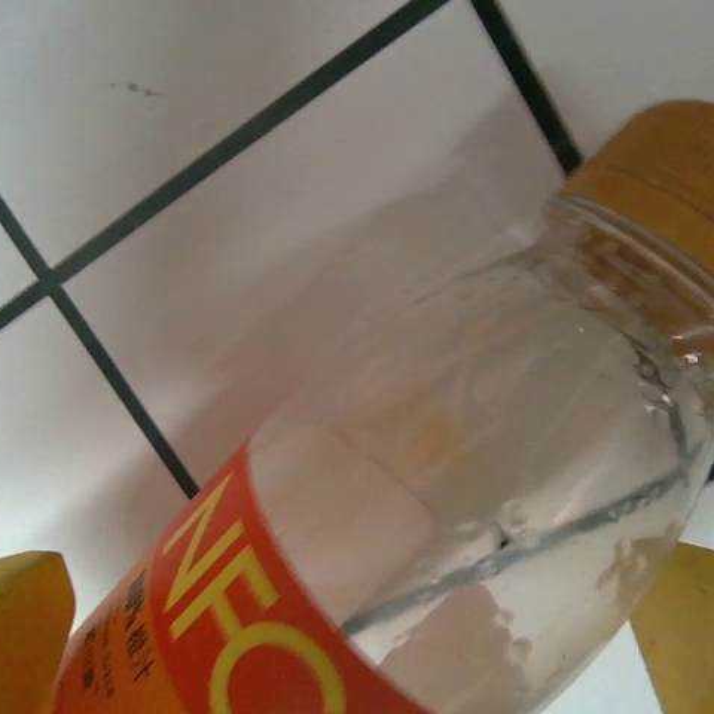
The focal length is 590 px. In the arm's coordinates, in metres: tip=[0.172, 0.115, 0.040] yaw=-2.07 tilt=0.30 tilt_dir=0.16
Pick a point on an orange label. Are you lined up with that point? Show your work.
Orange label: at (210, 628)
Spot straight below the gripper: (347, 580)
Error right in the image ≈ -0.014 m
Error up in the image ≈ 0.005 m (measured parallel to the ground, though from here the point appears below the landing spot)
Image right, in the arm's axes = (cos(yaw), sin(yaw)) = (cos(-2.07), sin(-2.07)) = (-0.479, -0.878)
Image up, in the arm's axes = (-sin(yaw), cos(yaw)) = (0.878, -0.479)
Move = error right × image right + error up × image up = -0.014 × (-0.479, -0.878) + 0.005 × (0.878, -0.479) = (0.011, 0.010) m
Goal = tip + move = (0.172, 0.115) + (0.011, 0.010) = (0.183, 0.125) m
Distance to move = √(0.011² + 0.010²) = 0.015 m
Lined up (within 0.02 m)? 0.015 < 0.02, so yes
